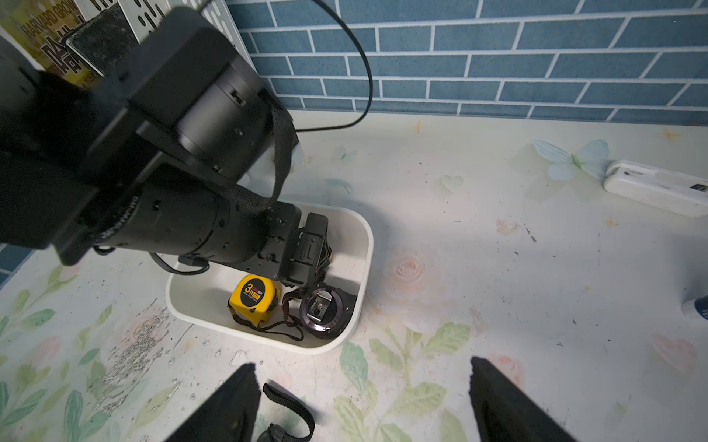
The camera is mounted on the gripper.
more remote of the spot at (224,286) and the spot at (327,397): The spot at (224,286).
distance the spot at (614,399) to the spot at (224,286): 0.477 meters.
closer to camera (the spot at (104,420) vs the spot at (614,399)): The spot at (614,399).
